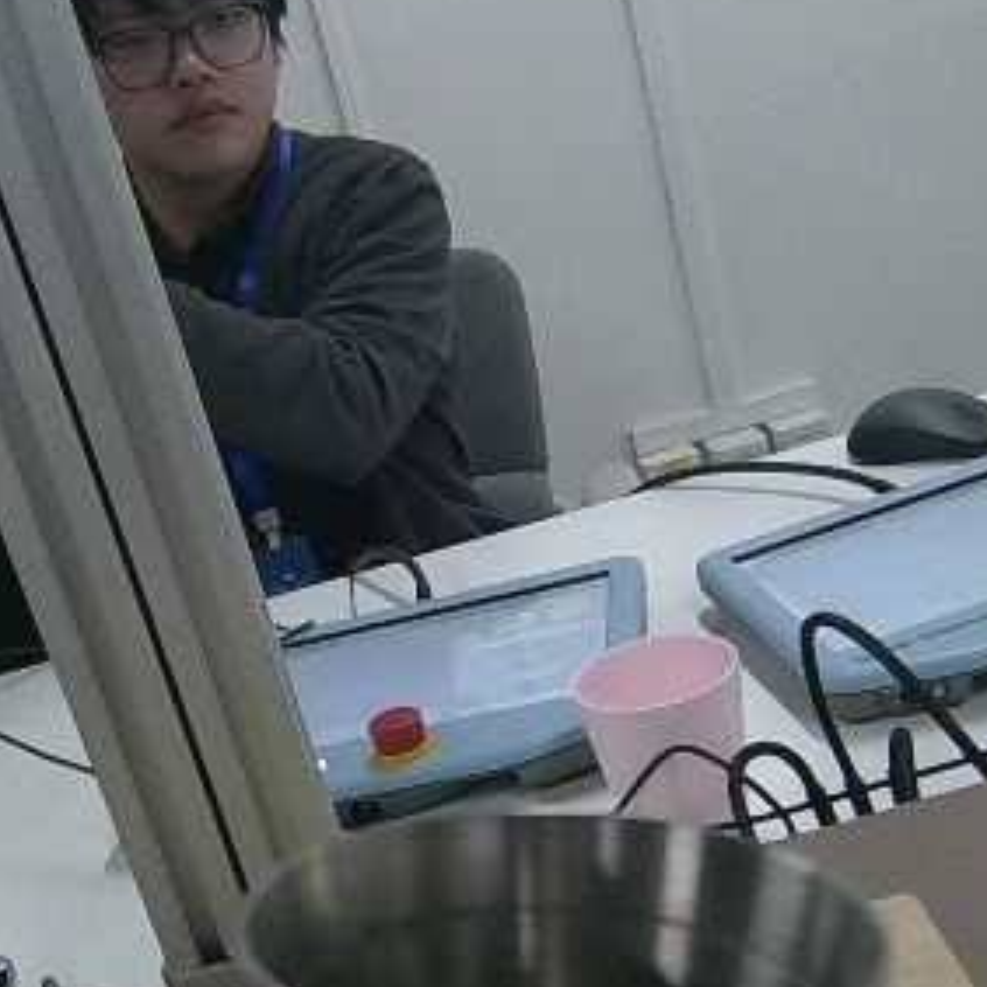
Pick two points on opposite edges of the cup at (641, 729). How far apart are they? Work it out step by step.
Physical size ≈ 6.9 cm
Edge pixels: (586, 729), (743, 729)
Apparent size = 743 − 586 = 157 px
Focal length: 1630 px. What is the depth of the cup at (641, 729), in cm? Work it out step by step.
Depth = focal length × physical size ÷ apparent size = 1630 × 6.9 ÷ 157 = 71.6 cm
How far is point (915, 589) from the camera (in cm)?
86.1
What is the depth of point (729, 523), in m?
1.09
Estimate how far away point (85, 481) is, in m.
0.45
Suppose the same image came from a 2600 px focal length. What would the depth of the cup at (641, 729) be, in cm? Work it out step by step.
Depth = focal length × physical size ÷ apparent size = 2600 × 6.9 ÷ 157 = 114.3 cm
